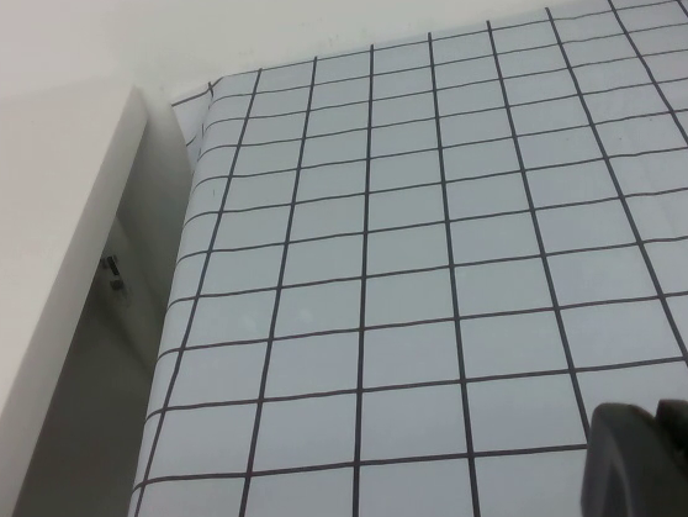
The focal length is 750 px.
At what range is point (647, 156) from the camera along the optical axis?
435 millimetres

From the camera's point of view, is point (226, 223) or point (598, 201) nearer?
point (598, 201)

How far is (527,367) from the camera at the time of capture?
13.14 inches

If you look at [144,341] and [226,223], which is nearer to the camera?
[226,223]

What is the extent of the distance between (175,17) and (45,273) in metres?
0.253

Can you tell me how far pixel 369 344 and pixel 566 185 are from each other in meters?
0.157

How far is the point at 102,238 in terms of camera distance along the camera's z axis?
51.0 centimetres

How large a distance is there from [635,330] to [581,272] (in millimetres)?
45

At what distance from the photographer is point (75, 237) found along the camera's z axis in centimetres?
48.1

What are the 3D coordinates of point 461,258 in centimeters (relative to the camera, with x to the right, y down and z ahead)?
(6.3, 0.0, 39.8)

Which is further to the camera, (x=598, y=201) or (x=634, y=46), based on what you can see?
(x=634, y=46)

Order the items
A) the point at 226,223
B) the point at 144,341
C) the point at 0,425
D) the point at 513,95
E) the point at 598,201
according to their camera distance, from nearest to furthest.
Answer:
1. the point at 0,425
2. the point at 598,201
3. the point at 226,223
4. the point at 513,95
5. the point at 144,341

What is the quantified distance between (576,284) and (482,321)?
0.051 m

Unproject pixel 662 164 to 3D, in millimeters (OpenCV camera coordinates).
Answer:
(181, -53, 427)

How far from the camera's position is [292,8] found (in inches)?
23.71

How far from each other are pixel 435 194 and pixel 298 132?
0.134 meters

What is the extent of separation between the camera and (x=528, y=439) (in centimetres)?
30.5

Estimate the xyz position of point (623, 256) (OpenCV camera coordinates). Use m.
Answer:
(0.140, -0.001, 0.376)

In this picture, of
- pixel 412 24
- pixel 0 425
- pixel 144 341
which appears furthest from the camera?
pixel 144 341

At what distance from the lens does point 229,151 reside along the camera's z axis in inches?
20.97

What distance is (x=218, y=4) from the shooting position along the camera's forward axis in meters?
0.598

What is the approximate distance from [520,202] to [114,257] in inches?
15.45

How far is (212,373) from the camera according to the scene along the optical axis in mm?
368
